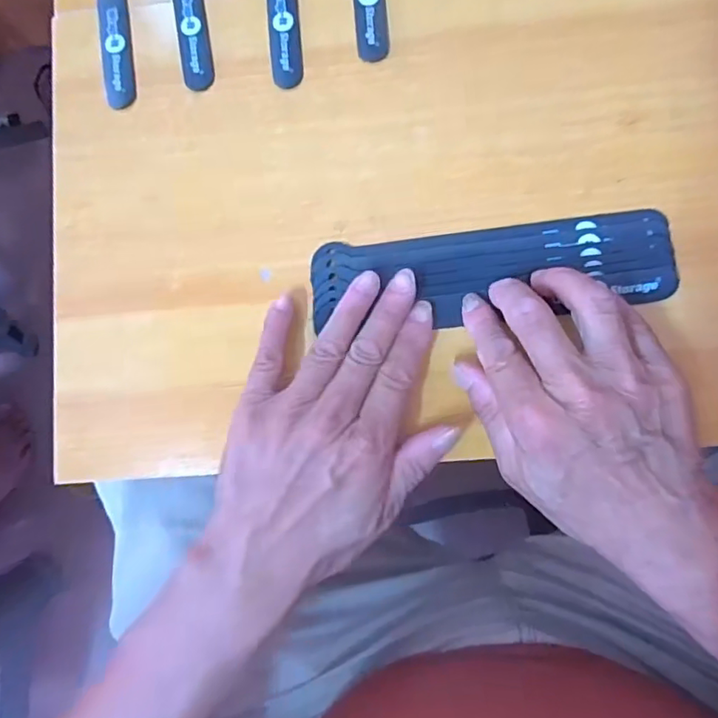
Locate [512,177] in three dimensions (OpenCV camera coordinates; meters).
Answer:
(0.090, -0.108, 0.316)

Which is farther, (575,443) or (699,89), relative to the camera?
(699,89)

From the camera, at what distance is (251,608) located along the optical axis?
28.7 cm

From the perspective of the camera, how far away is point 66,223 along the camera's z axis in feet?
1.157

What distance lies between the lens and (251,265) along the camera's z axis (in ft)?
1.113

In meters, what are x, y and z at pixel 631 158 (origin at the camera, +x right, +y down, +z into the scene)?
(0.158, -0.117, 0.310)

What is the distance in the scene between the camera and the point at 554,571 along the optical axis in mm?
421

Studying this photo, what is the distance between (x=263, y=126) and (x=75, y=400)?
20.4cm

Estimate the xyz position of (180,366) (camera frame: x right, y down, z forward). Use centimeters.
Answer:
(-10.9, 0.2, 35.1)

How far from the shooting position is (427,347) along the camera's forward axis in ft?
1.018

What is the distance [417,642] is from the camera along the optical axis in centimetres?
38.8

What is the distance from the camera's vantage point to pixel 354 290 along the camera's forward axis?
0.311 metres

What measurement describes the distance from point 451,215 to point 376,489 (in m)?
0.159

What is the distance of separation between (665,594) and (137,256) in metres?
0.333

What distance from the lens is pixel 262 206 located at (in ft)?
1.114

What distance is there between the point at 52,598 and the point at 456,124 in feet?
3.024

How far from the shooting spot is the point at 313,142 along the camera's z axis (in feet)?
1.095

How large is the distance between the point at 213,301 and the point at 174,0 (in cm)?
19.7

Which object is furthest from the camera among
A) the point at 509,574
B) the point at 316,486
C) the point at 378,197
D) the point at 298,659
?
the point at 509,574

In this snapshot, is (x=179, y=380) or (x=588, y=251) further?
(x=179, y=380)

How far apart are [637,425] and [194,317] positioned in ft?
0.815

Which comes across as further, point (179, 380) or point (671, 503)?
point (179, 380)

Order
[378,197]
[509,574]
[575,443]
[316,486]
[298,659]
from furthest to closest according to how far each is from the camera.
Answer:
[509,574]
[298,659]
[378,197]
[316,486]
[575,443]
